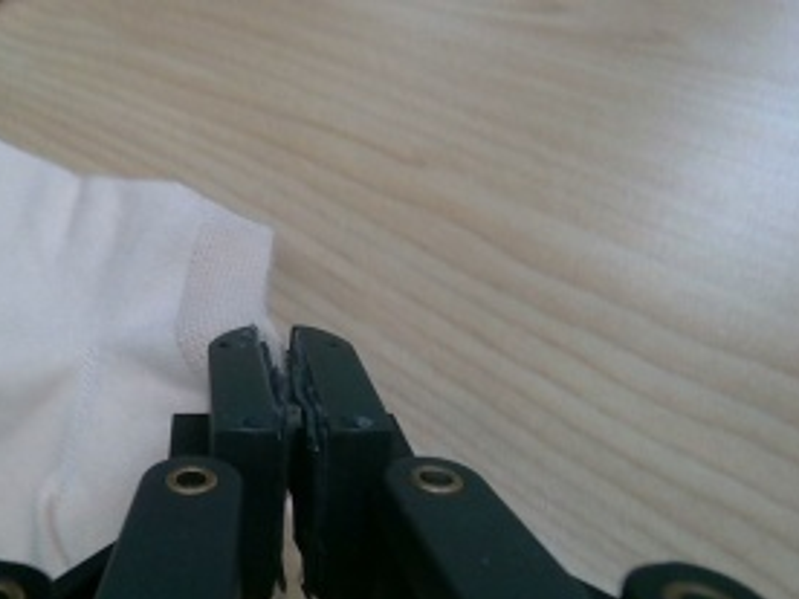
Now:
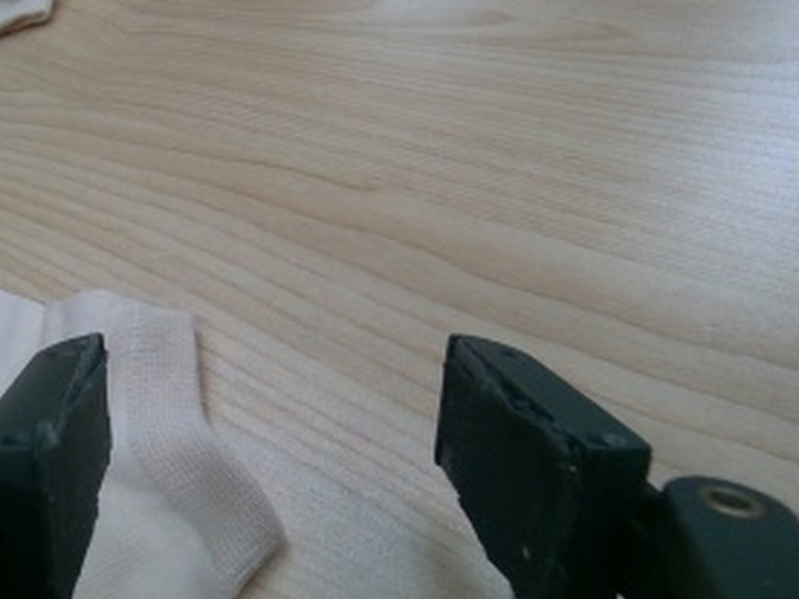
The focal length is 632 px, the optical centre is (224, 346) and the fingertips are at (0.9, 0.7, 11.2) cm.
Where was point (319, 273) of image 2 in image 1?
[368, 240]
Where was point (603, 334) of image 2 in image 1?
[629, 327]
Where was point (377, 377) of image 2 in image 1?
[420, 345]
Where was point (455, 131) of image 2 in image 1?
[506, 117]
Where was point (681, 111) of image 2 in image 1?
[721, 125]
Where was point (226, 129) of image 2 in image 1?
[281, 86]
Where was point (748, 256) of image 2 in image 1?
[763, 269]
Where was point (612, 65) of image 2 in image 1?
[661, 71]
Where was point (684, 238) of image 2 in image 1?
[709, 246]
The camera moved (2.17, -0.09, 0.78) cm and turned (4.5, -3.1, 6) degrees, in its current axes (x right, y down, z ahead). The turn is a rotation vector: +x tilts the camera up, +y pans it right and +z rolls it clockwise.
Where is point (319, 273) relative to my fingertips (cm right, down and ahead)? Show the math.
In image 1: (368, 240)
Lens distortion: small
Without the rotation = (368, 240) rotated by (-4.5, 3.1, -6) degrees = (393, 273)
Parallax in x = 393 - 319 = 74 px
Pixels from centre = 393 - 224 = 169 px
Depth = (focal length * move right - pixels from centre * move ahead) / parallax = (632 * 2.17 - 169 * 0.78) / 74 = (1371.44 - 131.82) / 74 = 1239.62 / 74 = 16.8 cm
Right of the camera = (x - centre x) * depth / focal length = (319 - 224) * 16.8 / 632 = 2.5 cm
Down from the camera = (y - centre y) * depth / focal length = (273 - 346) * 16.8 / 632 = -1.9 cm
From the fingertips = (right, down, depth) - fingertips = (2.5, -1.9, 16.8) - (0.9, 0.7, 11.2) = (1.6, -2.6, 5.6) cm
Is that point where the fingertips would close? no
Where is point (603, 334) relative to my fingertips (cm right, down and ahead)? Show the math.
In image 1: (629, 327)
Lens distortion: small
Without the rotation = (629, 327) rotated by (-4.5, 3.1, -6) degrees = (676, 331)
Parallax in x = 676 - 603 = 73 px
Pixels from centre = 676 - 224 = 452 px
Depth = (focal length * move right - pixels from centre * move ahead) / parallax = (632 * 2.17 - 452 * 0.78) / 73 = (1371.44 - 352.56) / 73 = 1018.88 / 73 = 14.0 cm
Right of the camera = (x - centre x) * depth / focal length = (603 - 224) * 14.0 / 632 = 8.4 cm
Down from the camera = (y - centre y) * depth / focal length = (334 - 346) * 14.0 / 632 = -0.3 cm
From the fingertips = (right, down, depth) - fingertips = (8.4, -0.3, 14.0) - (0.9, 0.7, 11.2) = (7.5, -1.0, 2.8) cm
Is that point where the fingertips would close? no
